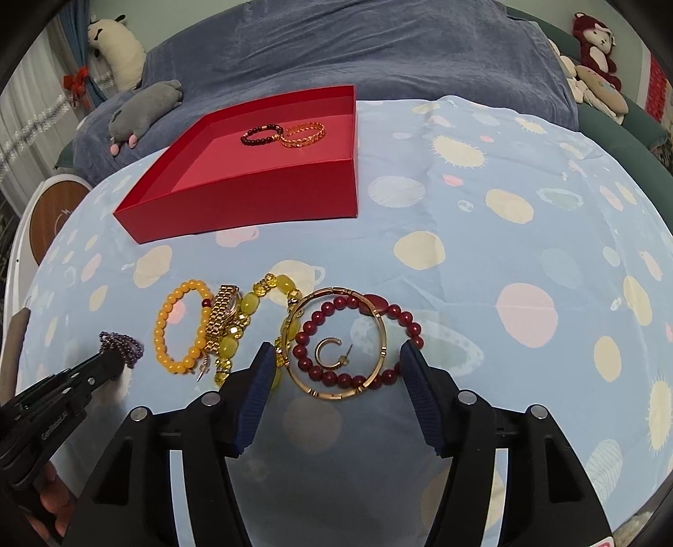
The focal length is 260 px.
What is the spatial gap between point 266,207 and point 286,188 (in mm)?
25

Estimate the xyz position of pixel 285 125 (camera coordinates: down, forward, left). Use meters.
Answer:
(-0.231, 0.326, 0.076)

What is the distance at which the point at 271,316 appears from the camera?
0.509 ft

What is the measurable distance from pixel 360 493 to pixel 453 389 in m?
0.07

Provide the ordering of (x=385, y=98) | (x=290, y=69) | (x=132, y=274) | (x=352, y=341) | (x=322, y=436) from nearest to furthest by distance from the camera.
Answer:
(x=322, y=436), (x=352, y=341), (x=132, y=274), (x=385, y=98), (x=290, y=69)

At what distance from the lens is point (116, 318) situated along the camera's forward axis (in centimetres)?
17.0

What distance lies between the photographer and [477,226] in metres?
0.17

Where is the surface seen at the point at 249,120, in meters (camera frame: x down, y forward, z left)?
(-0.249, 0.328, 0.136)

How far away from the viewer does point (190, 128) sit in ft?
0.94

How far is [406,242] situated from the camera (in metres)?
0.17

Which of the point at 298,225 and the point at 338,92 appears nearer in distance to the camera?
the point at 298,225

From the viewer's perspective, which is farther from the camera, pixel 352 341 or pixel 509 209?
pixel 509 209

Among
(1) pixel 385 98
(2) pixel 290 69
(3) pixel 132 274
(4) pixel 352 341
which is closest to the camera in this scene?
(4) pixel 352 341

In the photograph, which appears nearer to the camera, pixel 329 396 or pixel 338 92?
pixel 329 396

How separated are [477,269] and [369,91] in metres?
0.78

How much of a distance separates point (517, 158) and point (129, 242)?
46.7 centimetres

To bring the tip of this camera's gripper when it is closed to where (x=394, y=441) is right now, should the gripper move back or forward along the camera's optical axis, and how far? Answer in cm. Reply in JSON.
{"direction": "back", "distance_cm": 2.3}

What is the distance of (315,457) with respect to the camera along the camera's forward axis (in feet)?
0.35

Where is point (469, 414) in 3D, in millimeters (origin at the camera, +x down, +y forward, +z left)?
(41, 66, -41)

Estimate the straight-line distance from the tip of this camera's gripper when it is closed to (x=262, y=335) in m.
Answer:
0.05

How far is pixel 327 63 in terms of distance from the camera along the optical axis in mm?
786

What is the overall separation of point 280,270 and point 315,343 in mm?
58

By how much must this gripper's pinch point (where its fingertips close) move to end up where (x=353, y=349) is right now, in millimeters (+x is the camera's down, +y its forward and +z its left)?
(-1, 7, -7)

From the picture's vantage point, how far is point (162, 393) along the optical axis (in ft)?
0.43

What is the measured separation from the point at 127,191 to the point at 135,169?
0.380 feet

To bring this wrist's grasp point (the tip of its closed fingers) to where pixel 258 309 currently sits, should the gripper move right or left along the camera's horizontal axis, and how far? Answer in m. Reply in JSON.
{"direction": "left", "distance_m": 0.051}

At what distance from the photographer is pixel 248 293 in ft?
0.52
